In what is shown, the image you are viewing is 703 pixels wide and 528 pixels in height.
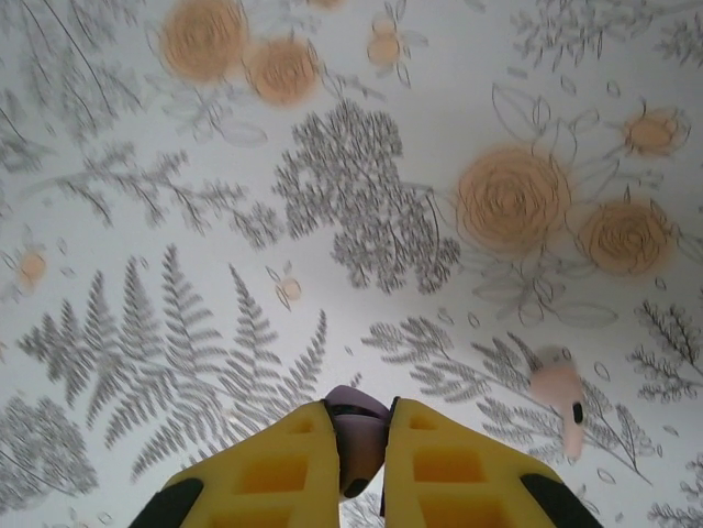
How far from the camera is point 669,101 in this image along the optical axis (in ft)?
0.50

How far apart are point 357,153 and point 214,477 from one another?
133 millimetres

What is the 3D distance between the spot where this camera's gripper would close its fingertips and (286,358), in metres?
0.09

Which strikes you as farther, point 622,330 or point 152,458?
point 152,458

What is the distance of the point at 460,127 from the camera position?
0.538 feet

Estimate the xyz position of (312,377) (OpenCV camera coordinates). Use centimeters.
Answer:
(-1.7, 4.5, 17.1)

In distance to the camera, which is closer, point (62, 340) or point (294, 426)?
point (294, 426)

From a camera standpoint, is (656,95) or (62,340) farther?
(62,340)

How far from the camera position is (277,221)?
17.6 cm

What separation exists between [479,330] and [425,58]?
10.7cm

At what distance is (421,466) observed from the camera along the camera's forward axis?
71 mm

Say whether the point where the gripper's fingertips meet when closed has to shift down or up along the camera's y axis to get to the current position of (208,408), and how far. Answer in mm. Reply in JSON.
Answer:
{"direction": "down", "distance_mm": 25}

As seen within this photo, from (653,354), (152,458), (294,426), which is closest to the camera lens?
(294,426)

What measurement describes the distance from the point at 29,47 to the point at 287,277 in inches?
6.62

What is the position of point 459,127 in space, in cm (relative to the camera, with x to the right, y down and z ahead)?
(4.0, -5.2, 16.4)

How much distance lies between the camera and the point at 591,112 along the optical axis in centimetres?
15.6

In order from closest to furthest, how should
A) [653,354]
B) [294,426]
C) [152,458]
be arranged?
[294,426]
[653,354]
[152,458]

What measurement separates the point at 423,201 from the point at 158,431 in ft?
0.48

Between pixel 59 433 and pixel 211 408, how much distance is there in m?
0.07

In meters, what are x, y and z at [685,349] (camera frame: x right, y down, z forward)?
(0.115, 0.030, 0.148)

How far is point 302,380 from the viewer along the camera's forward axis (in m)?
0.17

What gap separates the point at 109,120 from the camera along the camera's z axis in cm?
19.2

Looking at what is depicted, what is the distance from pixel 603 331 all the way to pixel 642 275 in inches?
0.94

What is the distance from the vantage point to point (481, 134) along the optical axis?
0.16 meters

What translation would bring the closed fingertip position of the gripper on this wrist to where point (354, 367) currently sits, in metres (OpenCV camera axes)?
(-0.001, 0.005, 0.075)

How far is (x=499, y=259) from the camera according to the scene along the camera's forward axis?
0.525 ft

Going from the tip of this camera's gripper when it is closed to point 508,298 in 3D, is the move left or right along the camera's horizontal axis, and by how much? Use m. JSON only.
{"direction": "right", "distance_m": 0.056}
